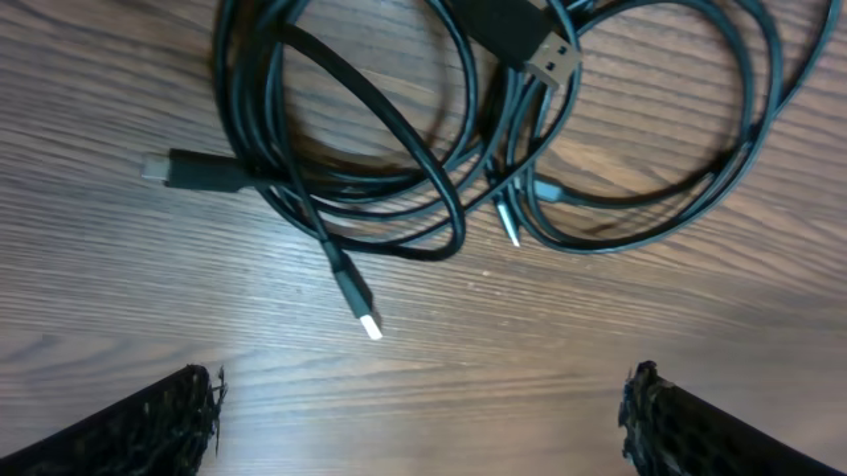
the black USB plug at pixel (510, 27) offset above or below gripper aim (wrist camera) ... up by 7.3 cm
